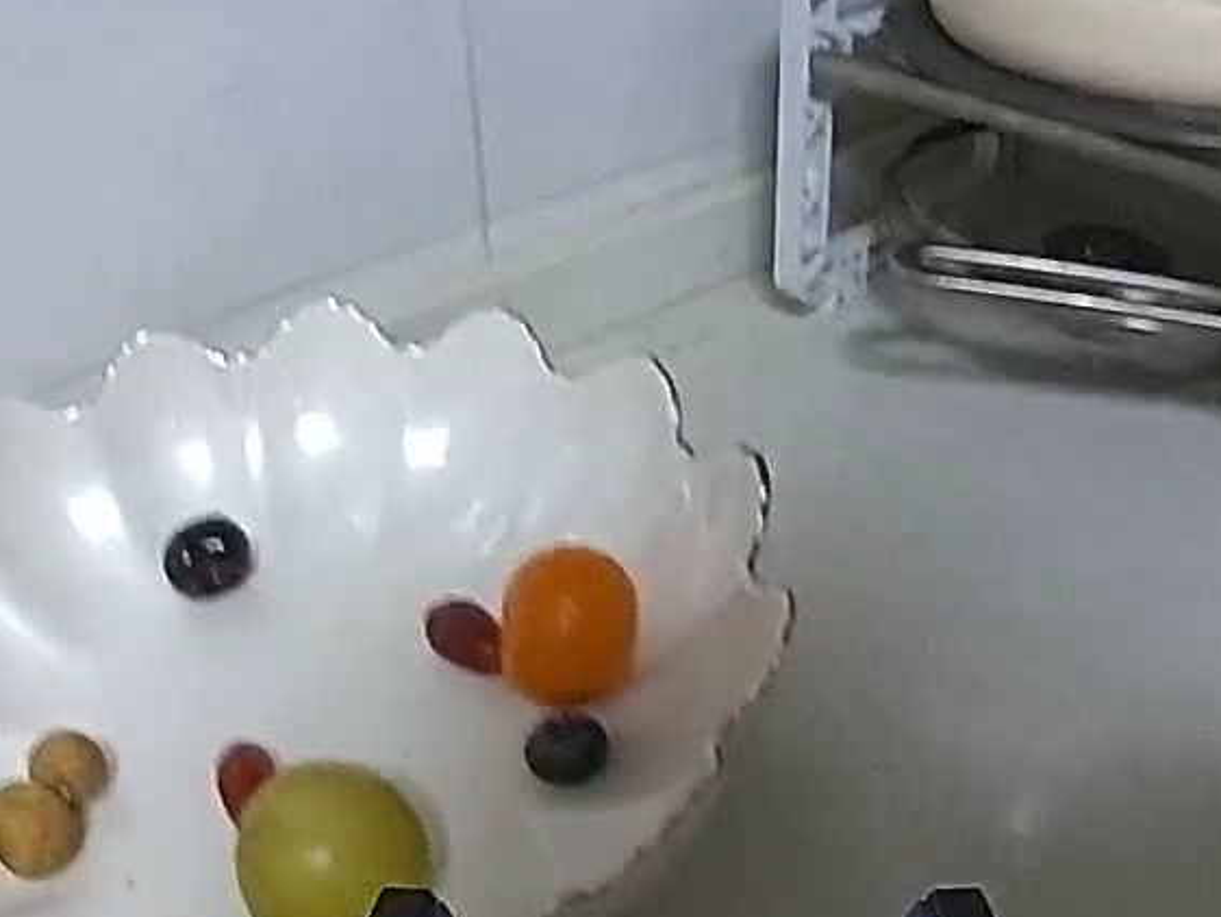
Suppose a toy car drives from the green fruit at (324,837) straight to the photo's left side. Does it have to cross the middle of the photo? no
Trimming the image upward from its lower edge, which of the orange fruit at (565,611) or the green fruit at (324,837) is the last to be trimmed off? the orange fruit
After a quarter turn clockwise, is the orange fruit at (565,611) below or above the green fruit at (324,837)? below
